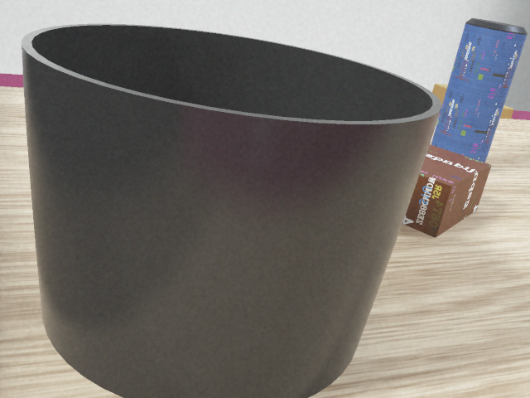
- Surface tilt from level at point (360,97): 88°
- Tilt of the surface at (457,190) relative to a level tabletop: 90°
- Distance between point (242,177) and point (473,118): 16 inches
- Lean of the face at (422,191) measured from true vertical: 0°
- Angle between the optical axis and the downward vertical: 67°
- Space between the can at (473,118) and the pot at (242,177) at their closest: 10 inches
